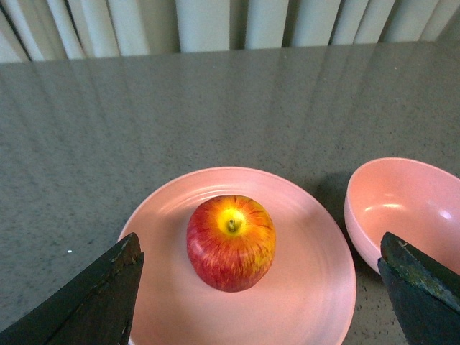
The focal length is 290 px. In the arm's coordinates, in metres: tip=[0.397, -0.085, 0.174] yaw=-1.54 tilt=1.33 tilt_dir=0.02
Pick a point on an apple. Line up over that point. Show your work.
Apple: pixel (231, 229)
Spot straight below the gripper: below the picture
Offset right in the picture ≈ -0.003 m
Offset up in the picture ≈ 0.064 m
Picture right, in the arm's axes = (cos(yaw), sin(yaw)) = (cos(-1.54), sin(-1.54)) = (0.031, -1.000)
Picture up, in the arm's axes = (-sin(yaw), cos(yaw)) = (1.000, 0.031)
Move = offset right * picture right + offset up * picture up = -0.003 * (0.031, -1.000) + 0.064 * (1.000, 0.031) = (0.064, 0.005) m
Goal = tip + move = (0.397, -0.085) + (0.064, 0.005) = (0.461, -0.080) m
Distance to move = sqrt(0.064^2 + 0.005^2) = 0.064 m
Lined up before moving (within 0.02 m)? 0.064 >= 0.02, so no
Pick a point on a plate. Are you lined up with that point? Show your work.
Plate: pixel (302, 302)
Spot straight below the gripper: below the picture
Offset right in the picture ≈ 0.061 m
Offset up in the picture ≈ 0.040 m
Picture right, in the arm's axes = (cos(yaw), sin(yaw)) = (cos(-1.54), sin(-1.54)) = (0.031, -1.000)
Picture up, in the arm's axes = (-sin(yaw), cos(yaw)) = (1.000, 0.031)
Move = offset right * picture right + offset up * picture up = 0.061 * (0.031, -1.000) + 0.040 * (1.000, 0.031) = (0.042, -0.060) m
Goal = tip + move = (0.397, -0.085) + (0.042, -0.060) = (0.439, -0.145) m
Distance to move = sqrt(0.042^2 + (-0.060)^2) = 0.073 m
Lined up (within 0.02 m)? 0.073 >= 0.02, so no
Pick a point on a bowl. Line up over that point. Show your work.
Bowl: pixel (403, 197)
Spot straight below the gripper: below the picture
Offset right in the picture ≈ 0.184 m
Offset up in the picture ≈ 0.146 m
Picture right, in the arm's axes = (cos(yaw), sin(yaw)) = (cos(-1.54), sin(-1.54)) = (0.031, -1.000)
Picture up, in the arm's axes = (-sin(yaw), cos(yaw)) = (1.000, 0.031)
Move = offset right * picture right + offset up * picture up = 0.184 * (0.031, -1.000) + 0.146 * (1.000, 0.031) = (0.152, -0.179) m
Goal = tip + move = (0.397, -0.085) + (0.152, -0.179) = (0.549, -0.264) m
Distance to move = sqrt(0.152^2 + (-0.179)^2) = 0.235 m
Lined up before moving (within 0.02 m)? 0.235 >= 0.02, so no
